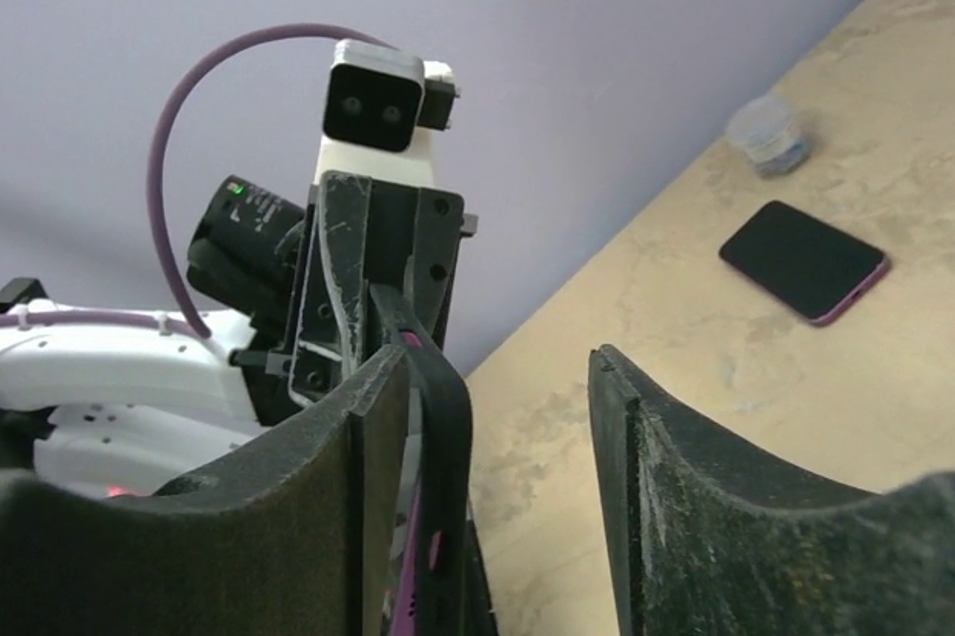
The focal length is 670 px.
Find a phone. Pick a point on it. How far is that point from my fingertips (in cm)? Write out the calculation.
Where the fingertips would meet: at (498, 357), depth ≈ 15.0 cm
Phone: at (816, 266), depth ≈ 49.5 cm
Ahead = object depth − fingertip depth = 49.5 − 15.0 = 34.5 cm
Right of the fingertips ≈ 23.3 cm
Down from the fingertips ≈ -3.2 cm
Total distance = √(ahead² + right² + down²) = √(34.5² + 23.3² + (-3.2)²) = 41.8 cm
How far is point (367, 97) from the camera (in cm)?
29.3
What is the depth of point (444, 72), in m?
0.314
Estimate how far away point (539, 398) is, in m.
0.659
